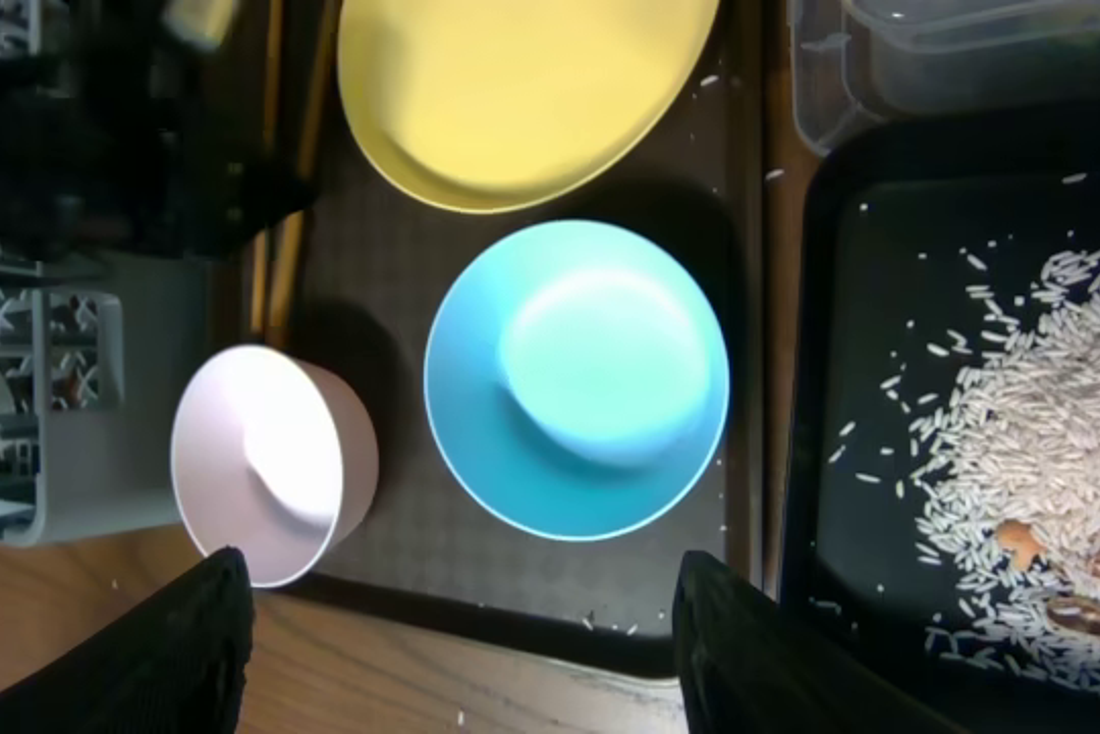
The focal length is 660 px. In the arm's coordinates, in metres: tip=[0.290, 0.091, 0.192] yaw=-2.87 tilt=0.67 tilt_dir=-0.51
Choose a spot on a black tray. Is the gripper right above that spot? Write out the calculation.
Black tray: pixel (868, 243)
Spot straight below the gripper: (681, 470)
Offset right in the image ~ 0.060 m
Offset up in the image ~ 0.082 m
Image right, in the arm's axes = (cos(yaw), sin(yaw)) = (cos(-2.87), sin(-2.87)) = (-0.963, -0.268)
Image up, in the arm's axes = (-sin(yaw), cos(yaw)) = (0.268, -0.963)
Move = offset right * image right + offset up * image up = 0.060 * (-0.963, -0.268) + 0.082 * (0.268, -0.963) = (-0.036, -0.095) m
Target = tip + move = (0.290, 0.091) + (-0.036, -0.095) = (0.254, -0.004) m
Distance to move = sqrt((-0.036)**2 + (-0.095)**2) = 0.102 m
Lined up (within 0.02 m)? 0.102 >= 0.02, so no
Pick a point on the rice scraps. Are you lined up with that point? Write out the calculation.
Rice scraps: pixel (1011, 408)
Spot straight below the gripper: (681, 470)
Offset right in the image ~ 0.100 m
Offset up in the image ~ 0.023 m
Image right, in the arm's axes = (cos(yaw), sin(yaw)) = (cos(-2.87), sin(-2.87)) = (-0.963, -0.268)
Image up, in the arm's axes = (-sin(yaw), cos(yaw)) = (0.268, -0.963)
Move = offset right * image right + offset up * image up = 0.100 * (-0.963, -0.268) + 0.023 * (0.268, -0.963) = (-0.090, -0.049) m
Target = tip + move = (0.290, 0.091) + (-0.090, -0.049) = (0.200, 0.042) m
Distance to move = sqrt((-0.090)**2 + (-0.049)**2) = 0.102 m
Lined up (within 0.02 m)? 0.102 >= 0.02, so no
